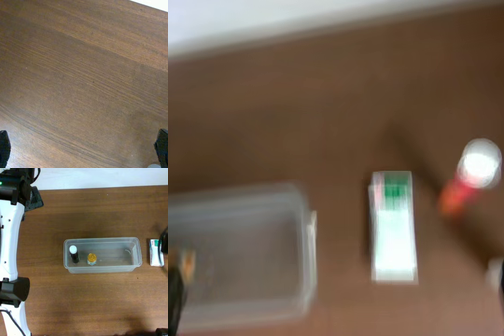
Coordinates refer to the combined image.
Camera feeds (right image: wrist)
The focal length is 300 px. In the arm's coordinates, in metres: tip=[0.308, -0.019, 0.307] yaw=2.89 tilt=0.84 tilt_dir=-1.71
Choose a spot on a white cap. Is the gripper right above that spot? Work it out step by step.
White cap: pixel (471, 175)
Going straight down, the gripper lands at: (363, 293)
Offset right in the image ≈ 0.110 m
Offset up in the image ≈ 0.101 m
Image right, in the arm's axes = (cos(yaw), sin(yaw)) = (cos(2.89), sin(2.89)) = (-0.969, 0.249)
Image up, in the arm's axes = (-sin(yaw), cos(yaw)) = (-0.249, -0.969)
Move = offset right × image right + offset up × image up = 0.110 × (-0.969, 0.249) + 0.101 × (-0.249, -0.969) = (-0.132, -0.070) m
New position = tip + move = (0.308, -0.019) + (-0.132, -0.070) = (0.176, -0.089) m
Length of the move = √((-0.132)² + (-0.070)²) = 0.149 m
Lined up (within 0.02 m)? 0.149 ≥ 0.02, so no
